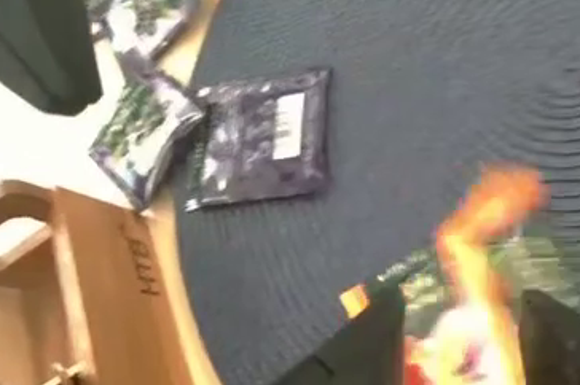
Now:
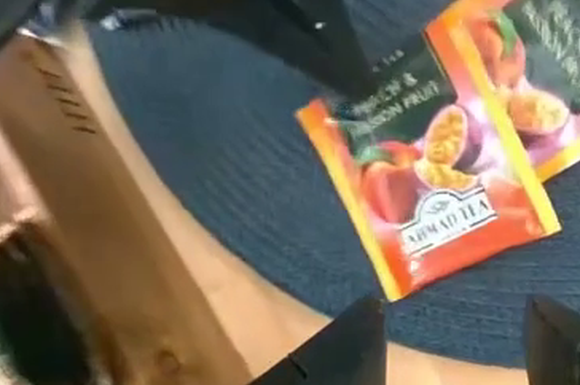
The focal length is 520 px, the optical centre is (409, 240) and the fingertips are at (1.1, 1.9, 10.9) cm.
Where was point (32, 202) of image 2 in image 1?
[86, 357]
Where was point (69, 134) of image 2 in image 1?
[136, 296]
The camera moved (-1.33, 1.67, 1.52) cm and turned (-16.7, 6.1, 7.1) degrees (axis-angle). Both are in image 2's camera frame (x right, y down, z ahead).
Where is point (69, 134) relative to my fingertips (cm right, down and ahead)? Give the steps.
In image 1: (136, 296)
Lens distortion: small
With the camera's turn undone = (136, 296) rotated by (16.7, -6.1, -7.1) degrees = (60, 182)
Shift in y = 182 - 134 = 48 px
Pixels from centre = 182 - 240 = -58 px
Depth = (focal length * move down - pixels from centre * move ahead) / shift = (520 * 1.67 - (-58) * 1.52) / 48 = (868.4 - (-88.16)) / 48 = 956.56 / 48 = 19.9 cm
Right of the camera ~ -13.2 cm
Down from the camera ~ -4.1 cm
Offset = (right, down, depth) - fingertips = (-13.2, -4.1, 19.9) - (1.1, 1.9, 10.9) = (-14.3, -6.0, 9.0) cm
Between the fingers? no
